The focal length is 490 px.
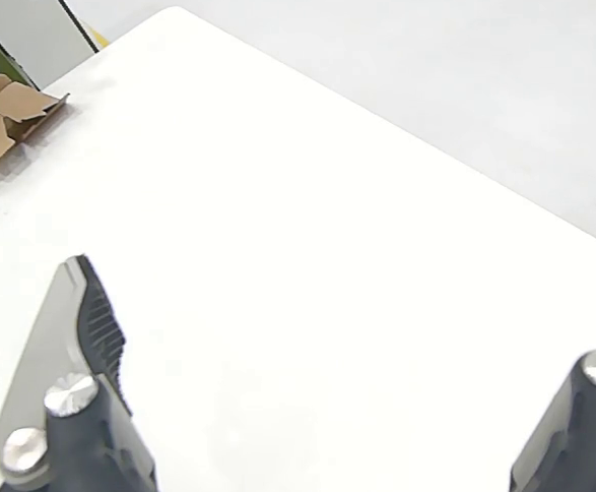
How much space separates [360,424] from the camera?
29.8 centimetres

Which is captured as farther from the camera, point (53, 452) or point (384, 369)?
point (384, 369)

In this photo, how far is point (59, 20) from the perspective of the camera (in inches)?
51.77

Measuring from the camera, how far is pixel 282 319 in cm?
36.4

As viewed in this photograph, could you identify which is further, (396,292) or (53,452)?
(396,292)

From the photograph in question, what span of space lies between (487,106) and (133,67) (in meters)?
0.958

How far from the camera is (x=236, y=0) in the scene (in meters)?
2.063

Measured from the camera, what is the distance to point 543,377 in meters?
0.268

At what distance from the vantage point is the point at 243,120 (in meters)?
0.518

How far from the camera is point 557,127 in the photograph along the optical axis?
3.738 feet

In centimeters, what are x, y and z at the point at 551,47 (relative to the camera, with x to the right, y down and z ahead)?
(74.3, -59.2, 130.5)

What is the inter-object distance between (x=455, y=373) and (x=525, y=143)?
3.398 ft

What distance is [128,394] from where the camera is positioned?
37.8 centimetres

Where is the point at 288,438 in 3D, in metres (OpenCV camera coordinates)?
(-0.006, 0.120, 0.312)

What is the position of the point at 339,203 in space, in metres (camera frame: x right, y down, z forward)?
(0.034, -0.037, 0.405)

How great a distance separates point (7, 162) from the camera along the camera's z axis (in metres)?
0.636

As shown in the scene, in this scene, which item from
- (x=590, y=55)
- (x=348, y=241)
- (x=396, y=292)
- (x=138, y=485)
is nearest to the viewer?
(x=138, y=485)

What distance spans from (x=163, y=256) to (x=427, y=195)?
236mm

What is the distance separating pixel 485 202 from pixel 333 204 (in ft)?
0.410

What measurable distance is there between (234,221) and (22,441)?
0.360 m

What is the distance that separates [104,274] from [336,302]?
0.751 ft

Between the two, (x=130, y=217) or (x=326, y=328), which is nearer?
(x=326, y=328)

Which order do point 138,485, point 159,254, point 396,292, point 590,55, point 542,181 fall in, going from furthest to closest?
point 590,55
point 542,181
point 159,254
point 396,292
point 138,485
